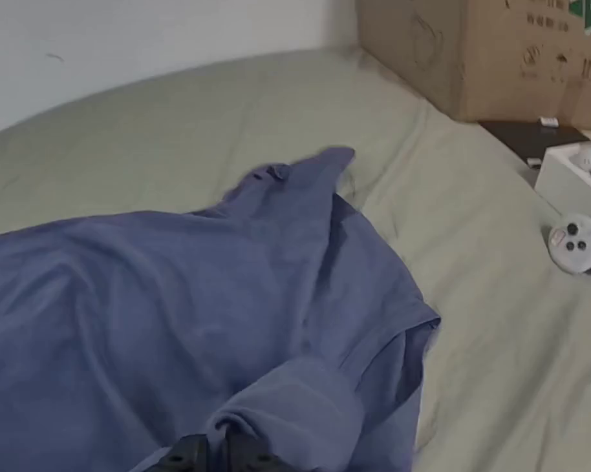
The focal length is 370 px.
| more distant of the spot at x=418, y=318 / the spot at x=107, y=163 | spot at x=107, y=163 |
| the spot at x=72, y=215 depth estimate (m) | 0.470 |
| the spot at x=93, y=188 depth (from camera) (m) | 0.524 |
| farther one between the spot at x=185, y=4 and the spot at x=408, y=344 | spot at x=185, y=4 |
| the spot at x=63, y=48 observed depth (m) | 0.899 |
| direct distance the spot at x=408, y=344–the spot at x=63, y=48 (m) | 1.208 |
